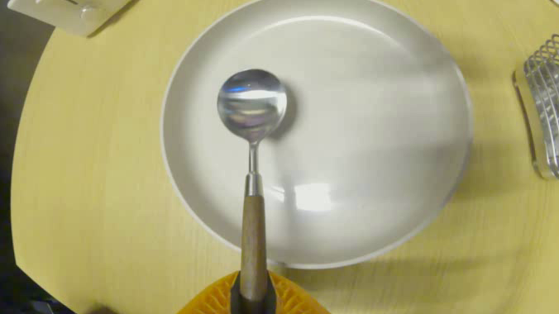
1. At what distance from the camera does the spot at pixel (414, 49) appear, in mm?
167
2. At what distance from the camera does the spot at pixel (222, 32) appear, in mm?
211
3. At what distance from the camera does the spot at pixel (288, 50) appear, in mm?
209
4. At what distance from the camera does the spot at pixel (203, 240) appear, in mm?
209
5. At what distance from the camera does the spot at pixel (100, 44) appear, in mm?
313
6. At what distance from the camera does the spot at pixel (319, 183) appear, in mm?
187
